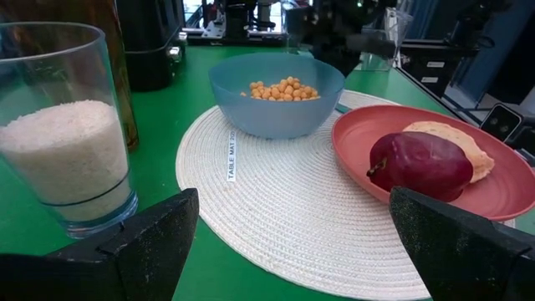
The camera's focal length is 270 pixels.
Query: Give the along-axis distance from the fingertip plane to the round white woven disc.
Result: Approx. 118 millimeters.
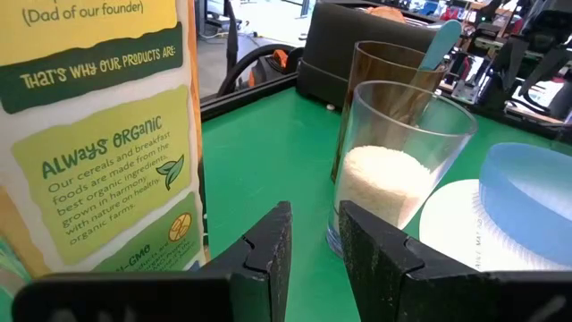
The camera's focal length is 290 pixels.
Query: Give the along-axis distance from the fingertip plane to the light-blue bowl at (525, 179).
Result: Approx. 265 millimeters.
